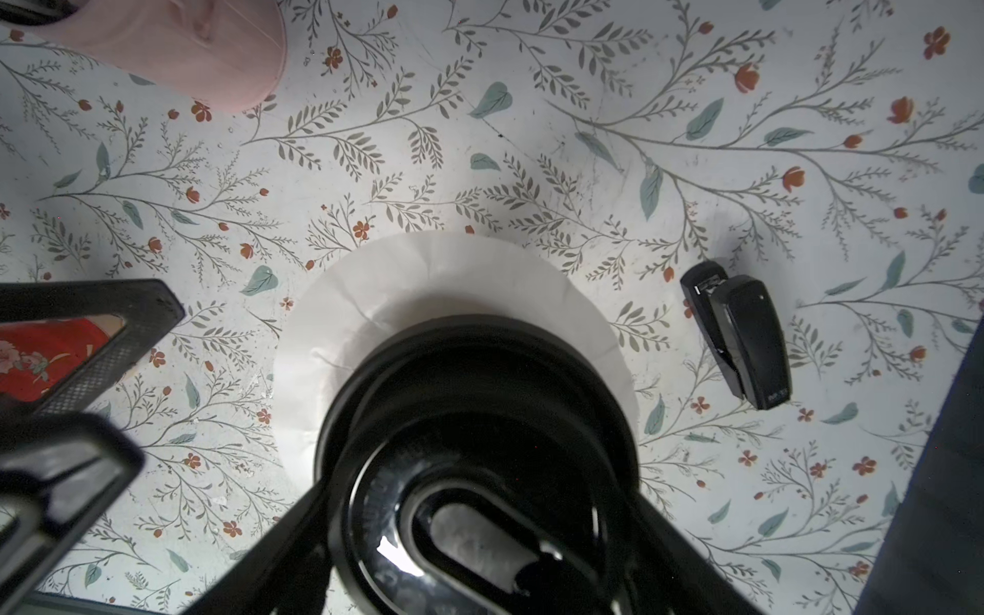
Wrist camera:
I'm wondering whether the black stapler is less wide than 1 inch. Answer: no
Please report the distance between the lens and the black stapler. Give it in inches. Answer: roughly 8.8 inches
